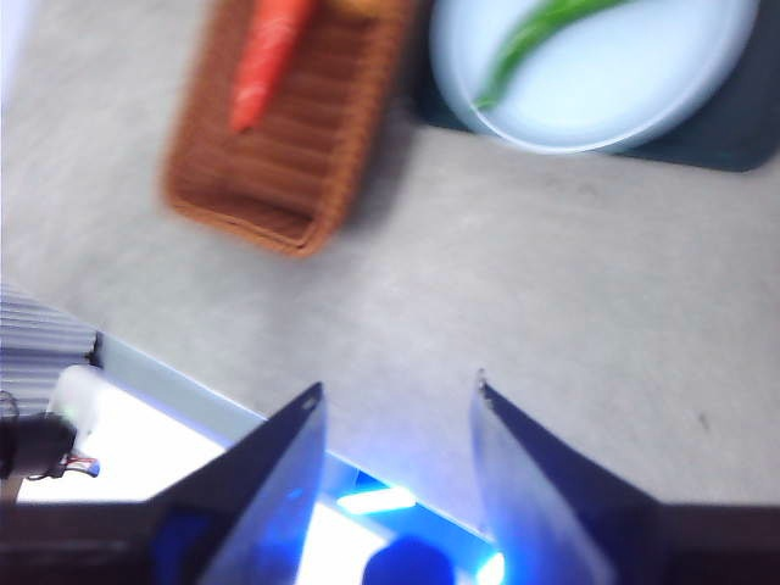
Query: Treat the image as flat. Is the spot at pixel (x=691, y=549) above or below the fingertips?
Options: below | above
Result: below
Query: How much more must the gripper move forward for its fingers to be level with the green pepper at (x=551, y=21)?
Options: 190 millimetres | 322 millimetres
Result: 322 millimetres
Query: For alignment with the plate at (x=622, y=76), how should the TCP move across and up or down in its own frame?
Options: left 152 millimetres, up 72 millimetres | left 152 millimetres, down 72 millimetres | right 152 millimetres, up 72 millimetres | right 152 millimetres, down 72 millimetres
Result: right 152 millimetres, up 72 millimetres
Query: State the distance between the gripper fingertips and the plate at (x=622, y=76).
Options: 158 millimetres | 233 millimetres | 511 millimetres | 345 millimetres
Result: 345 millimetres
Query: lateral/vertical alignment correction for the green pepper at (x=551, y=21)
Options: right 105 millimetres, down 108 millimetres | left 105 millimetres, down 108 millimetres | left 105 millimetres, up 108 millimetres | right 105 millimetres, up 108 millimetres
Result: right 105 millimetres, up 108 millimetres
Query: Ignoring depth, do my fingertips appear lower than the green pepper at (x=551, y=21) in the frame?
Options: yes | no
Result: yes
